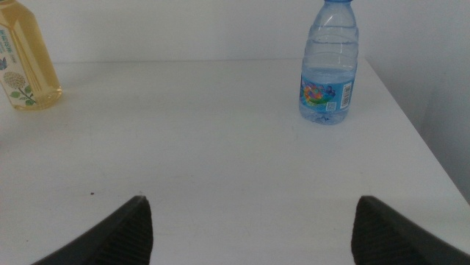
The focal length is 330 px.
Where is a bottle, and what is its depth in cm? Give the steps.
Location: (330, 57)
Edges: (303, 59), (356, 63)
Span in pixels = sqrt((356 - 303)^2 + (63 - 59)^2) = 53 px
True span ≈ 6.2 cm
Depth = focal length * true span / span in pixels = 330 * 6.2 / 53 = 38.6 cm
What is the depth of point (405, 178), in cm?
35.1
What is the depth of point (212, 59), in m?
0.620
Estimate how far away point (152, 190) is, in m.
0.348
